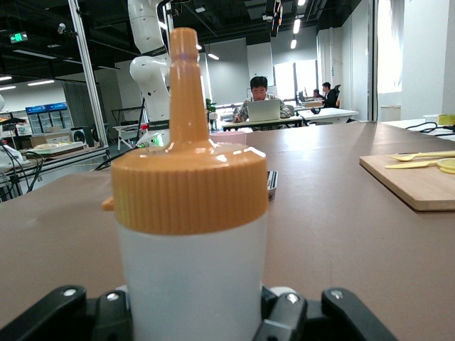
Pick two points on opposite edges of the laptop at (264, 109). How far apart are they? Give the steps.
True size ~ 31.2 cm
Opposite edges: (248, 111), (279, 109)
Size in pixels = sqrt((279 - 248)**2 + (111 - 109)**2) = 31 px
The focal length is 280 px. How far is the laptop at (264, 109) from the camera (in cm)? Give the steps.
Depth = focal length * true size / size in pixels = 280 * 31.2 / 31 = 281.8 cm
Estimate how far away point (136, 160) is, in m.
0.079
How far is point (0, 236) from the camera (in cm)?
46.1
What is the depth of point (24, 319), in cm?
8.4
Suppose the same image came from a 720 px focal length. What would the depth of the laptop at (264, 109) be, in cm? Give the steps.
Depth = focal length * true size / size in pixels = 720 * 31.2 / 31 = 724.6 cm
